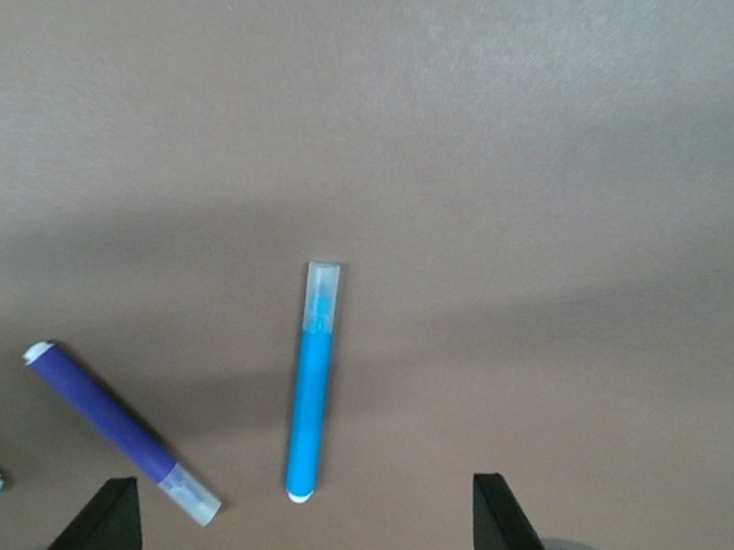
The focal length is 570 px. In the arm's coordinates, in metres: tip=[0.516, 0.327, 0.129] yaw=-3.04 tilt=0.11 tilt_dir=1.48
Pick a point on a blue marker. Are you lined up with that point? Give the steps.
Blue marker: pixel (315, 383)
Where the gripper would land: (325, 339)
Gap right in the picture ≈ -0.006 m
Gap up in the picture ≈ -0.023 m
Picture right, in the arm's axes = (cos(yaw), sin(yaw)) = (cos(-3.04), sin(-3.04)) = (-0.995, -0.101)
Picture up, in the arm's axes = (-sin(yaw), cos(yaw)) = (0.101, -0.995)
Move = gap right * picture right + gap up * picture up = -0.006 * (-0.995, -0.101) + (-0.023) * (0.101, -0.995) = (0.004, 0.023) m
New position = tip + move = (0.516, 0.327) + (0.004, 0.023) = (0.520, 0.350) m
Distance to move = sqrt(0.004^2 + 0.023^2) = 0.023 m
Lined up (within 0.02 m)? 0.023 >= 0.02, so no
